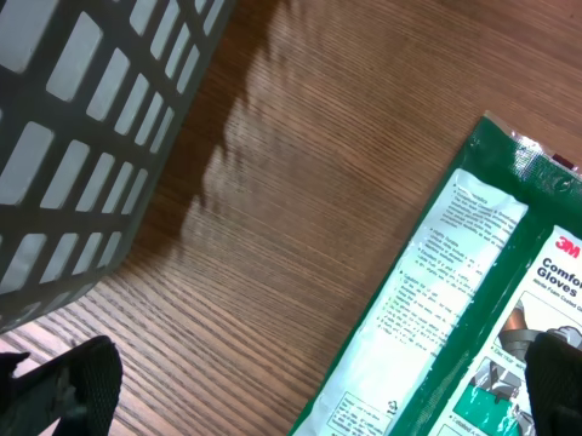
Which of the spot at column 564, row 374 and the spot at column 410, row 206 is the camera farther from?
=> the spot at column 410, row 206
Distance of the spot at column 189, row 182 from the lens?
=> 0.271 metres
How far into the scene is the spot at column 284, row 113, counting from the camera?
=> 0.269 metres
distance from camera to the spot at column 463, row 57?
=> 0.260 metres
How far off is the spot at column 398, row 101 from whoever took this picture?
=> 0.262 metres
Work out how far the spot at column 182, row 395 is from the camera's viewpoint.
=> 0.262 metres
